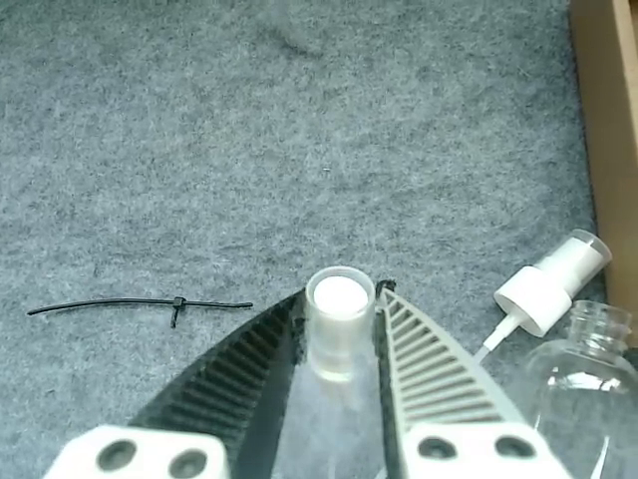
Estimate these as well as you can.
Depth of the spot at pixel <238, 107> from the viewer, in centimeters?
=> 22.2
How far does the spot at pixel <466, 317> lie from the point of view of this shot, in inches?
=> 7.4
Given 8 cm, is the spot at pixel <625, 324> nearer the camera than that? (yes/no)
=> no
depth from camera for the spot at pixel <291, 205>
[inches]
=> 8.2
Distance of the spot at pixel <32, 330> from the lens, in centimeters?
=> 21.8
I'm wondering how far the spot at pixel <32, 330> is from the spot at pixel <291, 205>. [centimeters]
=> 14.0
